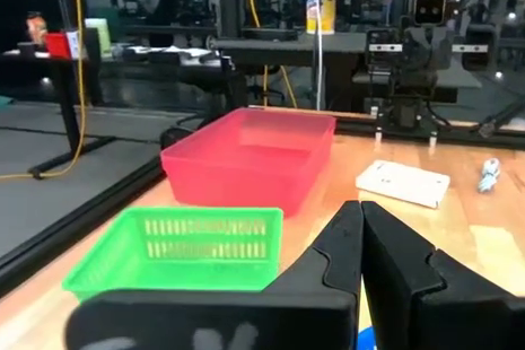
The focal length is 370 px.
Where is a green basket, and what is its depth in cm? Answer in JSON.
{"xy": [168, 247], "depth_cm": 35.9}
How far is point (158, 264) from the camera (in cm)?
35.7
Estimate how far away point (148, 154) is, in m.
2.786
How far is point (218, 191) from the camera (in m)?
0.452
